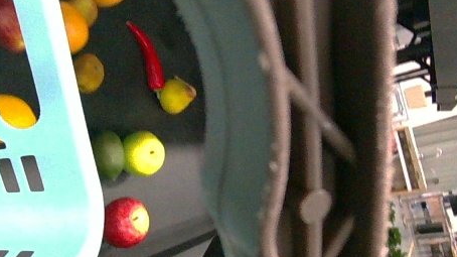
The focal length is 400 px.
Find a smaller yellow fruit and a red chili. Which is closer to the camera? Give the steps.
Smaller yellow fruit: at (88, 66), depth ≈ 65.4 cm
Red chili: at (153, 66), depth ≈ 82.4 cm
Depths: 65.4 < 82.4
Closer: smaller yellow fruit
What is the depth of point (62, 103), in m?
0.223
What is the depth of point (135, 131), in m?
0.773
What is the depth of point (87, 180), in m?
0.240
